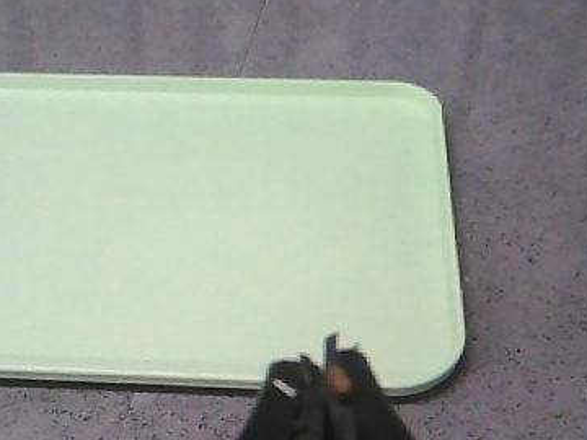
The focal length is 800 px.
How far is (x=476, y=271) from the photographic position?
16.44 inches

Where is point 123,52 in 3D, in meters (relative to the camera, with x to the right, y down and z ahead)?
(-0.132, -0.130, 0.622)

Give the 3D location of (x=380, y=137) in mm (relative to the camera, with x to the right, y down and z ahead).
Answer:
(56, -53, 511)

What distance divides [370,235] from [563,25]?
0.317 meters

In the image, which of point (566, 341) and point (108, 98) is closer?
point (566, 341)

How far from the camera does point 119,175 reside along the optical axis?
0.480m

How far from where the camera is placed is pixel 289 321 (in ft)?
1.279

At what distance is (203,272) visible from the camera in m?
0.417

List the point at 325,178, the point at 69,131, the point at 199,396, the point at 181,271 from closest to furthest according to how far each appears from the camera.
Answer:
the point at 199,396 < the point at 181,271 < the point at 325,178 < the point at 69,131

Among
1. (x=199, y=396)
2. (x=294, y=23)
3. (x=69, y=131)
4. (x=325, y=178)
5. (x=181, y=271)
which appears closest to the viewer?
(x=199, y=396)

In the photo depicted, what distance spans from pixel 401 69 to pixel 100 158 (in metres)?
0.232

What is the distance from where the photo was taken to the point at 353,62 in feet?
1.968

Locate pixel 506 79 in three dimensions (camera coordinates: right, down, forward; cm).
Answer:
(15.3, -10.2, 57.5)

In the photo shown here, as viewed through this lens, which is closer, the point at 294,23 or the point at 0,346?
the point at 0,346

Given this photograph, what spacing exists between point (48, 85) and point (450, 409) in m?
0.366

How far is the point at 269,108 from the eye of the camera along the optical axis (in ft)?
1.771

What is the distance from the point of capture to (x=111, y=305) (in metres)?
0.401

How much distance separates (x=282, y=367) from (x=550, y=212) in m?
0.376

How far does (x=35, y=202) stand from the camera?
18.25 inches

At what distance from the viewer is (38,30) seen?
0.661m

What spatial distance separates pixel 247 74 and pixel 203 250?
0.202 meters

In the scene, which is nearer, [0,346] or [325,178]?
[0,346]

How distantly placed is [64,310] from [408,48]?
347mm
